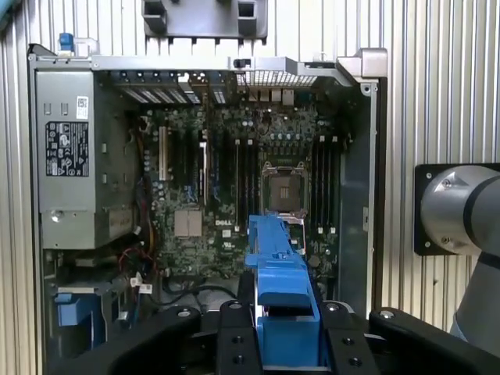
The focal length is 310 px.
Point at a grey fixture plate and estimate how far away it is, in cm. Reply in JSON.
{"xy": [202, 20], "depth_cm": 51.3}
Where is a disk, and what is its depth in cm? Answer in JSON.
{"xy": [279, 266], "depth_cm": 13.5}
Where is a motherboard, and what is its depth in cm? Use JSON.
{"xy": [226, 172], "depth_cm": 51.2}
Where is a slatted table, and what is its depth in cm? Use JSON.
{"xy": [437, 79], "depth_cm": 53.1}
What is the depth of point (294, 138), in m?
0.512
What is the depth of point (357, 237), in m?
0.435
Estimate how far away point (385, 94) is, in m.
0.360
